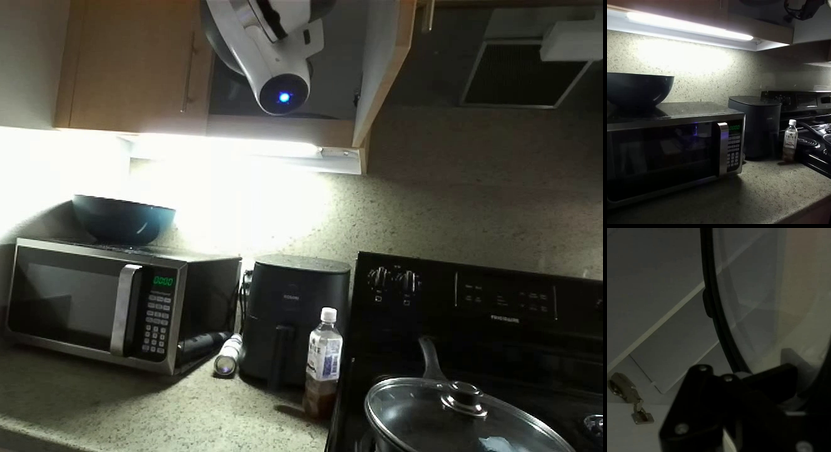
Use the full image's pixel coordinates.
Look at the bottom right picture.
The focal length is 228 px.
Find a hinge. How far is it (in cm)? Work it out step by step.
Pixel: (626, 388)
Edges: (612, 374), (649, 423)
Size in pixels = √((649 - 612)² + (423 - 374)²) = 61 px
Actual size ≈ 11.1 cm
Distance = focal length · actual size / size in pixels = 228 · 11.1 / 61 = 41.5 cm
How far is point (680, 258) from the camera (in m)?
0.43
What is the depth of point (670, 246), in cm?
43.4
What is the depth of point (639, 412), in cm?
39.0
